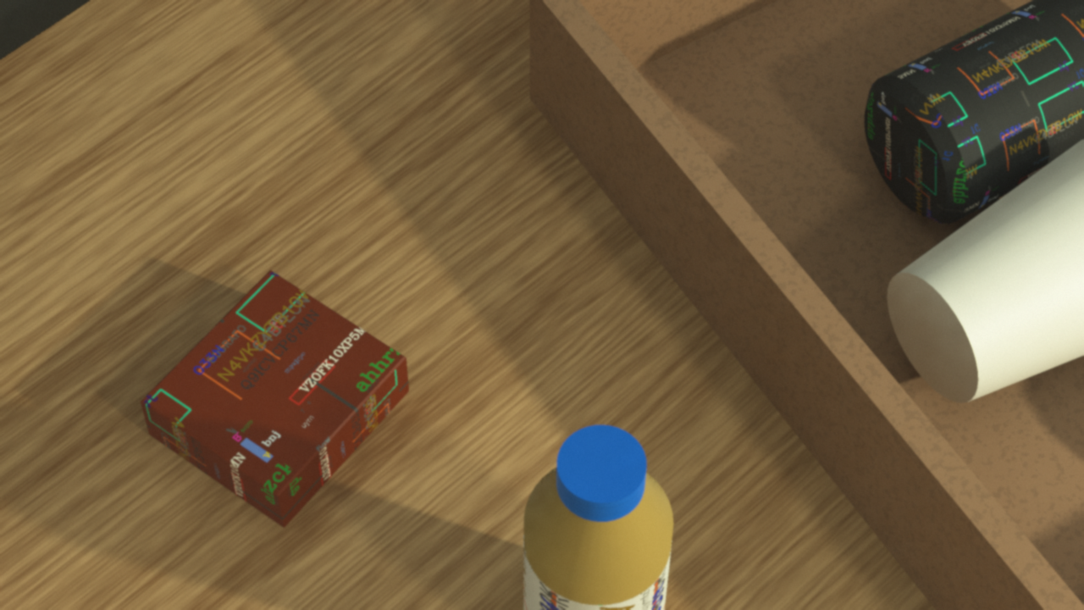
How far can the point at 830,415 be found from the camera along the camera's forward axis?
87.9 cm

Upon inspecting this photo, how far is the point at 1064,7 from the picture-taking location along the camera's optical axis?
3.128 feet

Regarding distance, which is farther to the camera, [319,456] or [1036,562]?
[319,456]

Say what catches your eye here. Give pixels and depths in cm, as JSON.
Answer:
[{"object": "bottle", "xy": [597, 529], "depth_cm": 76.5}]

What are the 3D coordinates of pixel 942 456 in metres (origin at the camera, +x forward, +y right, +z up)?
(0.826, 0.145, -0.055)

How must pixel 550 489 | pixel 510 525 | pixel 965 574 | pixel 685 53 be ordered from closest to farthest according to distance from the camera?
pixel 550 489
pixel 965 574
pixel 510 525
pixel 685 53

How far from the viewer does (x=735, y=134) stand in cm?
99.9

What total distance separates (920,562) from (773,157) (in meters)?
0.209

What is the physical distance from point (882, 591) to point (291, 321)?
0.256 metres

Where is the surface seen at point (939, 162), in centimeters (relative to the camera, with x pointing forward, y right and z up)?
(92.6, 16.2, 5.8)

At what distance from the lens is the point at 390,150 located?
99.7cm

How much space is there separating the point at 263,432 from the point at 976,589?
277 millimetres

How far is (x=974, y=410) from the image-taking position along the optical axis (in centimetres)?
92.1

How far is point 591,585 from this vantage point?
77.7cm

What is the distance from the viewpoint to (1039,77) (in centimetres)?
93.4

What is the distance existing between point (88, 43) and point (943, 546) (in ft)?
1.478

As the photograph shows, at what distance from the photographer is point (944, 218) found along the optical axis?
3.115ft

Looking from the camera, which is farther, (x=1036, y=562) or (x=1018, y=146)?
(x=1018, y=146)
